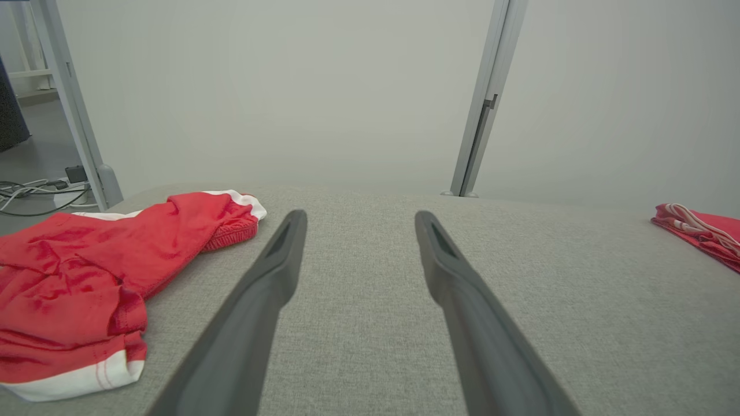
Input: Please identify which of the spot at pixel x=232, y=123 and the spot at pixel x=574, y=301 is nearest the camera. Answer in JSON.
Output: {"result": "spot at pixel x=574, y=301"}
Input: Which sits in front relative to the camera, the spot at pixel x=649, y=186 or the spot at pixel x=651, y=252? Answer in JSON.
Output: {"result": "spot at pixel x=651, y=252"}
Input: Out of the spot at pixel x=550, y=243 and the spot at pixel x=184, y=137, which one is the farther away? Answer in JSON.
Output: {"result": "spot at pixel x=184, y=137"}
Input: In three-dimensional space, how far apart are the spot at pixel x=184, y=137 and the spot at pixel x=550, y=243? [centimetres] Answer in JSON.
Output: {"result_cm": 84.4}
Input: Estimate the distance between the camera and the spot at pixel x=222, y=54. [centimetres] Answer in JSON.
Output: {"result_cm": 64.5}
